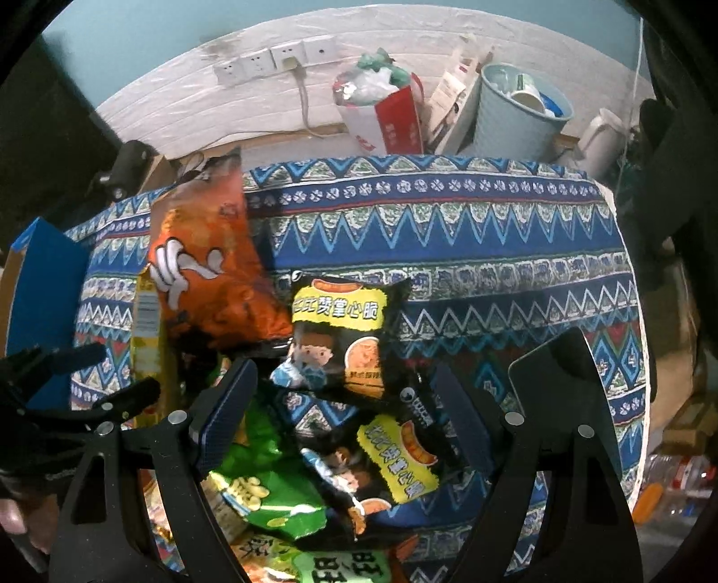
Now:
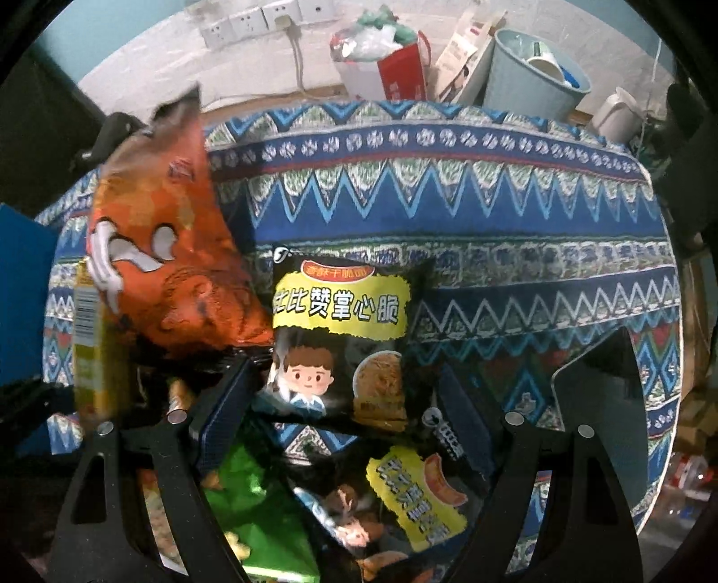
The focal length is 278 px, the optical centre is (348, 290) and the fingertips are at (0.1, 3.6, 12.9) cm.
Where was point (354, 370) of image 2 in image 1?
[346, 349]
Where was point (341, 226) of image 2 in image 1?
[340, 256]
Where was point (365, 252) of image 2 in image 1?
[357, 275]
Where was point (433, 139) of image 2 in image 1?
[409, 187]
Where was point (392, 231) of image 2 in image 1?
[378, 259]
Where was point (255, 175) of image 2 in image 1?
[274, 215]
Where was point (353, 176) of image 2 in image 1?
[349, 219]
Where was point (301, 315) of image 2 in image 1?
[311, 314]
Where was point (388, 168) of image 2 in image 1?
[375, 212]
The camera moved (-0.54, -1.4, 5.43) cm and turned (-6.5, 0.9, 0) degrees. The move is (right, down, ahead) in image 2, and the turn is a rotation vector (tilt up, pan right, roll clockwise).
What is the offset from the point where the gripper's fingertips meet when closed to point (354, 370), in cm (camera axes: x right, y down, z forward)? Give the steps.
Same point in image 1: (346, 349)
Lens distortion: small
With the camera's turn undone = (346, 349) rotated by (6.5, -0.9, 0) degrees = (342, 317)
Parallax in y = 317 − 370 = -53 px
Pixels from centre = 317 − 290 = 27 px
Depth = (focal length × move down − pixels from centre × move ahead) / parallax = (278 × (-1.4) − 27 × 5.43) / (-53) = (-389.2 − 146.61) / (-53) = -535.81 / (-53) = 10.1 cm
Right of the camera = (x − centre x) × depth / focal length = (354 − 348) × 10.1 / 278 = 0.2 cm
Down from the camera = (y − centre y) × depth / focal length = (370 − 290) × 10.1 / 278 = 2.9 cm
From the fingertips = (right, down, depth) − fingertips = (0.2, 2.9, 10.1) − (0.1, 3.6, 12.9) = (0.1, -0.7, -2.8) cm
Between the fingers? maybe
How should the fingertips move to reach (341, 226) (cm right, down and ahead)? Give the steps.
Same point in image 1: (340, 256)
Lens distortion: small
With the camera's turn undone = (340, 256) rotated by (6.5, -0.9, 0) degrees = (335, 223)
Parallax in x = 335 − 341 = -6 px, too small to triangulate
Depth ≈ 15.8 cm
Right of the camera = (x − centre x) × depth / focal length = (341 − 348) × 15.8 / 278 = -0.4 cm
Down from the camera = (y − centre y) × depth / focal length = (226 − 290) × 15.8 / 278 = -3.6 cm
From the fingertips = (right, down, depth) − fingertips = (-0.4, -3.6, 15.8) − (0.1, 3.6, 12.9) = (-0.5, -7.2, 2.9) cm
Between the fingers? no
